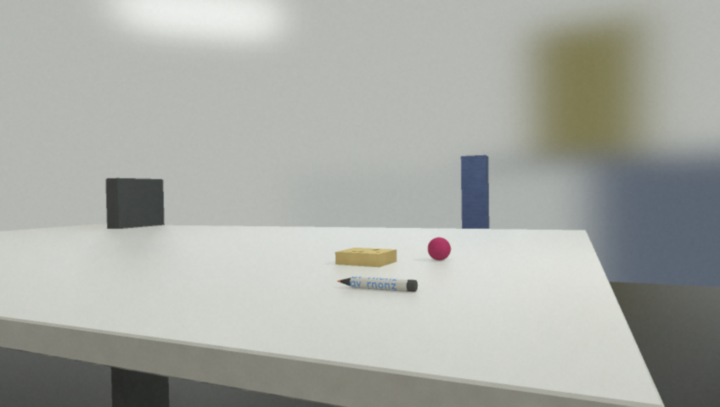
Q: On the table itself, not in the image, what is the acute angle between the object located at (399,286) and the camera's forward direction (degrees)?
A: ~67 deg
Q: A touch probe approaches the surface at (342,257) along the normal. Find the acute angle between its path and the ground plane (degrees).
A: ~0 deg
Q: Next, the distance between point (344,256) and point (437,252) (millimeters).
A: ~147mm
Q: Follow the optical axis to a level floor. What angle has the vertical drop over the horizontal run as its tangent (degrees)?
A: ~1 deg
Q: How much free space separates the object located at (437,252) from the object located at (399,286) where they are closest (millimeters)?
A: ~223mm
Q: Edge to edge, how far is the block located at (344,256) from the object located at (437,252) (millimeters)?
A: ~50mm
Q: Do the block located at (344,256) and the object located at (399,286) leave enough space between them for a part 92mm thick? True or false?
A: true
